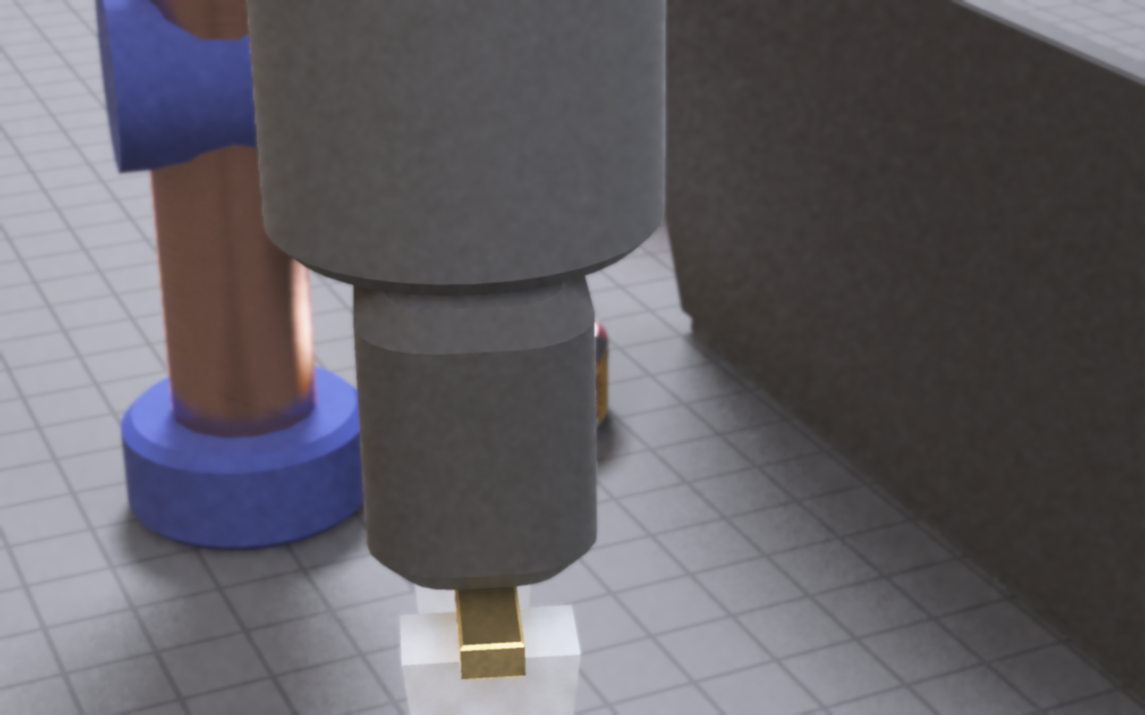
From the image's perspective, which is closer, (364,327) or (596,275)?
(364,327)

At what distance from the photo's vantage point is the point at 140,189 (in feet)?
3.330

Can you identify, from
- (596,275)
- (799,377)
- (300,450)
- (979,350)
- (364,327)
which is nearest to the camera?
(364,327)

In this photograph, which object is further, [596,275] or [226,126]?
[596,275]

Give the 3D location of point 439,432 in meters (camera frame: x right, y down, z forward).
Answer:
(-0.020, 0.011, 0.316)

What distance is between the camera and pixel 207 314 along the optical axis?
0.682 m

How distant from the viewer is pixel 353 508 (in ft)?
2.356

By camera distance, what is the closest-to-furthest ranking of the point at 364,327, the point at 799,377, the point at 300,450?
the point at 364,327
the point at 300,450
the point at 799,377

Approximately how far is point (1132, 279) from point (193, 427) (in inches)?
12.34

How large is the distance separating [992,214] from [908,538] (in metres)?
0.148

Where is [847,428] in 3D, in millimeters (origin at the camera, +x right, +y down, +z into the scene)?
(96, 25, 747)

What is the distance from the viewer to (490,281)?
1.034 feet

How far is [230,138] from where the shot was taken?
65.5 cm

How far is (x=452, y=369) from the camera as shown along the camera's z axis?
1.025ft

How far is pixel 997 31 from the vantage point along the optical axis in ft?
1.847

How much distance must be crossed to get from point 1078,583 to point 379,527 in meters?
0.353

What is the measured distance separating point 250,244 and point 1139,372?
27.8cm

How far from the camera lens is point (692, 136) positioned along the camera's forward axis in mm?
784

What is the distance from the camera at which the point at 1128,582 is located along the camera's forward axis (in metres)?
0.602

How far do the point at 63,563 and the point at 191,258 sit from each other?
0.110 m

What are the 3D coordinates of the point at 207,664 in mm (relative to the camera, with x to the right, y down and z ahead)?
(-110, 92, 641)

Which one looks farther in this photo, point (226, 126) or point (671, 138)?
point (671, 138)

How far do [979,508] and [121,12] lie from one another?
30.5 cm
